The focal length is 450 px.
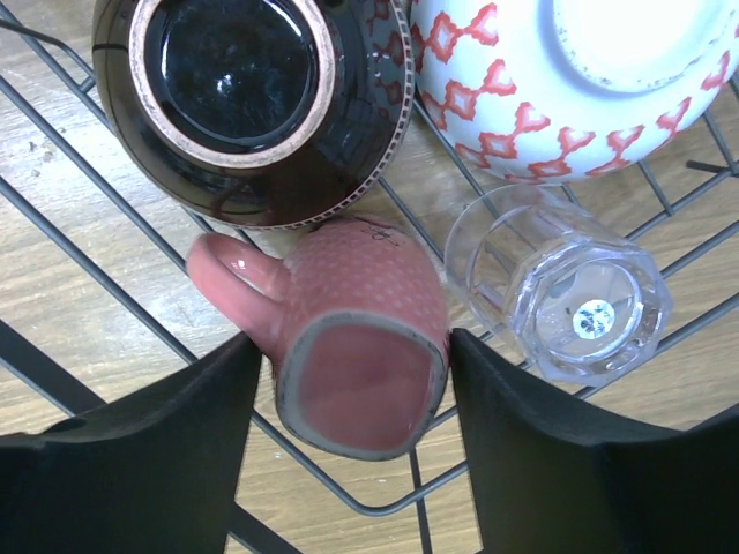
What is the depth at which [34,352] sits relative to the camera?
0.12m

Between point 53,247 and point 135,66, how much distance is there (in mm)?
146

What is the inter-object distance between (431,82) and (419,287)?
82mm

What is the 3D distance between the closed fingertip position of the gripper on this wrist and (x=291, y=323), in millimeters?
32

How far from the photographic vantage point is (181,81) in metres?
0.12

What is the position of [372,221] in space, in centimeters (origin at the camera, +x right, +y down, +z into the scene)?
(0.0, -2.1, 16.1)

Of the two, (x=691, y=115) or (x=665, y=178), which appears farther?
(x=665, y=178)

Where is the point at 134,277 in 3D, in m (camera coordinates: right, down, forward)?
(-0.119, -0.001, 0.226)

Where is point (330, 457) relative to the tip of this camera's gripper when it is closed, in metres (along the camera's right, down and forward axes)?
(-0.019, 0.086, 0.120)

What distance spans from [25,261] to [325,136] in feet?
0.61

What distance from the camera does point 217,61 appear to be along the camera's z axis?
11.8 cm

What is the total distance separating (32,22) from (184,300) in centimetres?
13.3

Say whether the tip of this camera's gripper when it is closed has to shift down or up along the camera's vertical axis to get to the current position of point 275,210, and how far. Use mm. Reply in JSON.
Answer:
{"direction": "up", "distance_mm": 43}

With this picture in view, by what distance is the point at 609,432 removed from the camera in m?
0.07

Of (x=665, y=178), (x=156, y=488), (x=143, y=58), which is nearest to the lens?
(x=156, y=488)

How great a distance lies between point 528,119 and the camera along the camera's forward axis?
144 millimetres

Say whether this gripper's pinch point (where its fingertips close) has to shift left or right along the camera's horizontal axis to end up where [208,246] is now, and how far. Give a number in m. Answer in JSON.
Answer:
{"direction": "left", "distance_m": 0.046}

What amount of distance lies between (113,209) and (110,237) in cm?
1.4

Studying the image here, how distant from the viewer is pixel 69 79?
0.631ft

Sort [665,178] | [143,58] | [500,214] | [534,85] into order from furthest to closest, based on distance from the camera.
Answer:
1. [665,178]
2. [500,214]
3. [534,85]
4. [143,58]

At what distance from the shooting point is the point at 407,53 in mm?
149

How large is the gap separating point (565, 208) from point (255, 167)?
10.8cm

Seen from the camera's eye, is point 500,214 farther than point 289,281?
Yes

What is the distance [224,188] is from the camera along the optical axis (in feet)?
0.46

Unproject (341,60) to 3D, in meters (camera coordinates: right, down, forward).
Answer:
(-0.009, -0.059, 0.122)

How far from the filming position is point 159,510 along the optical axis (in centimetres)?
7.9

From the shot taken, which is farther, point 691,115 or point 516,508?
point 691,115
